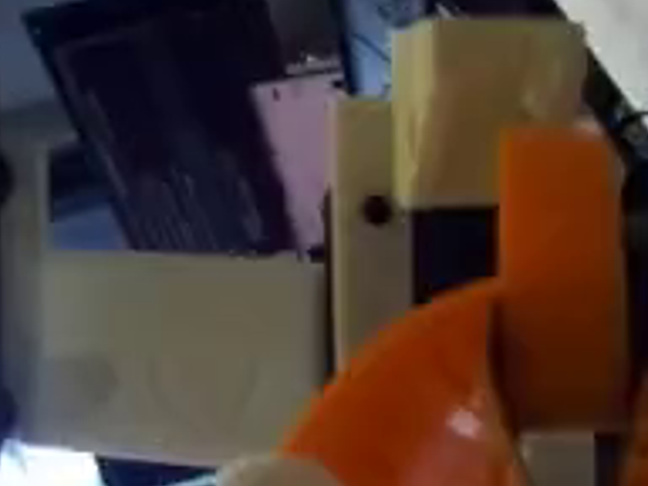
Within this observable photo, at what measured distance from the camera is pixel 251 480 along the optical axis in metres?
0.16

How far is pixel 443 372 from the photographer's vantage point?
0.18 m

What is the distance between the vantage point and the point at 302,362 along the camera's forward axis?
35.4 cm

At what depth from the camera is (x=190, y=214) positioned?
6.739 ft

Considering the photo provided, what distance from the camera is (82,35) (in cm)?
199.6

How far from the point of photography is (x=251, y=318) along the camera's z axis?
35.9 cm

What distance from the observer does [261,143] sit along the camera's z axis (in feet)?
6.64

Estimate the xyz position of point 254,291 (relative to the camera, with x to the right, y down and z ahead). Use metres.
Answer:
(-0.018, 0.014, 0.360)

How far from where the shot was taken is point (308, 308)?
35.3cm

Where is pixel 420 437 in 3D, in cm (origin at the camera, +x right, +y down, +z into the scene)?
(1.3, 2.6, 16.8)

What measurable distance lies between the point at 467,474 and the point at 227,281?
205mm

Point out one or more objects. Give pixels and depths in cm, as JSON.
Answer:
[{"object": "holder", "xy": [487, 92], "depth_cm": 31.5}]
